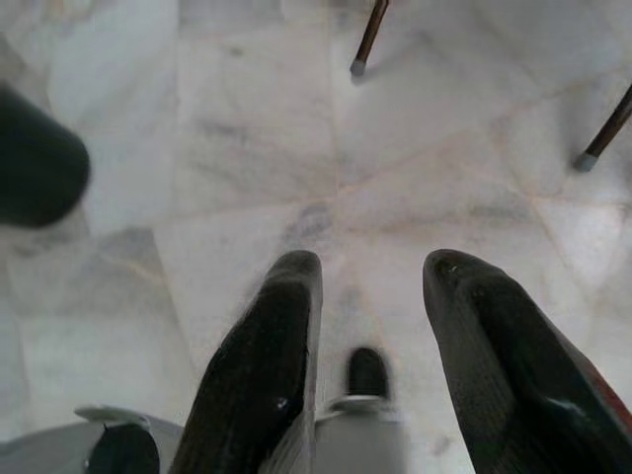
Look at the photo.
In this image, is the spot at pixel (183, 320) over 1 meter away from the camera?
no
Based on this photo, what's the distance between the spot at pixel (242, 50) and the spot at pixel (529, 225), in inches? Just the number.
25.0
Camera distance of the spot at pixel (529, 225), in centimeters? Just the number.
64.6
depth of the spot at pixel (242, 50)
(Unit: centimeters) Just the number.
81.3
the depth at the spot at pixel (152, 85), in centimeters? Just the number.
83.6
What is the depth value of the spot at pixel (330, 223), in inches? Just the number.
27.4
